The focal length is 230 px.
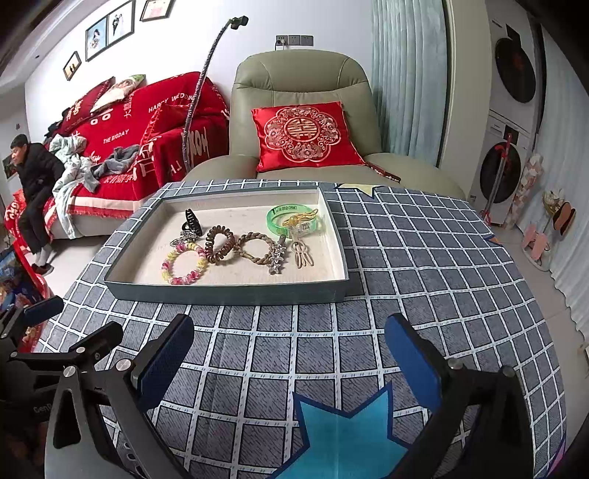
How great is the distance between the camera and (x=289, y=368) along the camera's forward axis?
7.05 inches

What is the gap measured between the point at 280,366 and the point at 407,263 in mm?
207

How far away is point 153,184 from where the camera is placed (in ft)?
2.644

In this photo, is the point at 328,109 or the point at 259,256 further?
the point at 328,109

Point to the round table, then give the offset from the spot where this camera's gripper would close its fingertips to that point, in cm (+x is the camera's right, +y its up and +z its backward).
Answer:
(460,280), offset (23.4, -0.3, -11.3)

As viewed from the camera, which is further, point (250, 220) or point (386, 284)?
point (250, 220)

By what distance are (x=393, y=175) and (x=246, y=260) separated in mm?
624

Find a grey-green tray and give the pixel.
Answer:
(228, 293)

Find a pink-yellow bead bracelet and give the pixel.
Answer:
(184, 262)

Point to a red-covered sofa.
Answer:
(147, 122)

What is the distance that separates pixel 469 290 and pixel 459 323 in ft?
0.209

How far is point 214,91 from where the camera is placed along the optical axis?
3.905ft

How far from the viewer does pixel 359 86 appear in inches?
36.24

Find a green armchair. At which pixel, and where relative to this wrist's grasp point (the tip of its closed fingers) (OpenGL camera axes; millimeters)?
[302,77], offset (69, 909, -763)

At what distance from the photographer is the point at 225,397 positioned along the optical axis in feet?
0.513

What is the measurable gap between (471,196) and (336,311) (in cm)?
159.4

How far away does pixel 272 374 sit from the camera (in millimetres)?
175

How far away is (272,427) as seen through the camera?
0.453ft

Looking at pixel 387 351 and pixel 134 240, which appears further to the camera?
pixel 134 240

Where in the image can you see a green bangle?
(295, 220)

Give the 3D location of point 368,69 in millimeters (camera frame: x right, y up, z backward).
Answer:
(552, 1260, -1112)

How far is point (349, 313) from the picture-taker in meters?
0.220

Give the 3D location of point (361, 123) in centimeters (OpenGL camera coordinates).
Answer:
(36.0, 63.2, -95.0)
